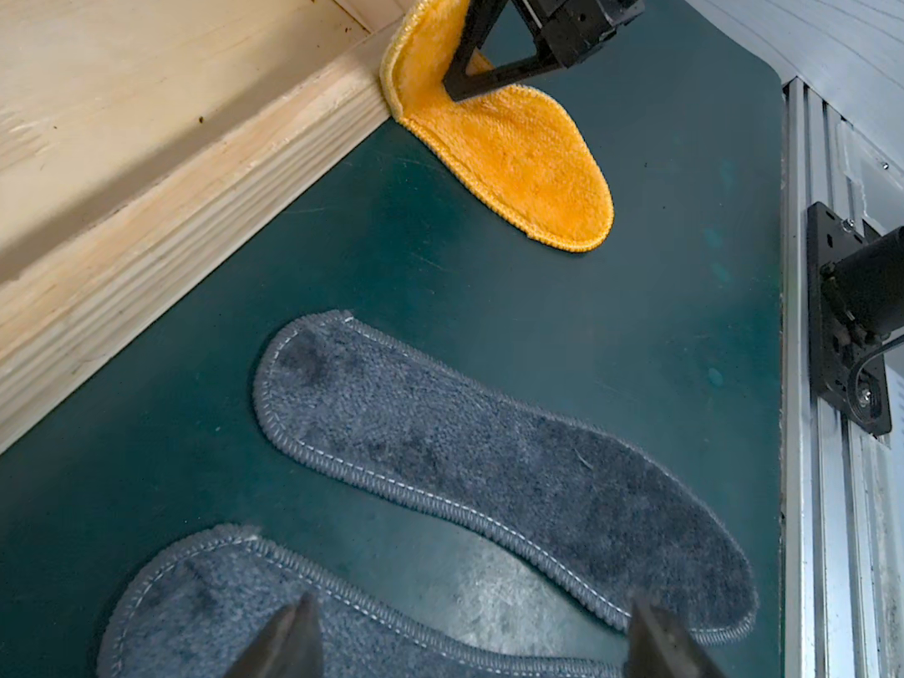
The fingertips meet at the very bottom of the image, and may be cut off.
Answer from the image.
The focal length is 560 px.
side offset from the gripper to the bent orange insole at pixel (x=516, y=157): right: 0.024m
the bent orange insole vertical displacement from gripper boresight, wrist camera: up: 0.017m
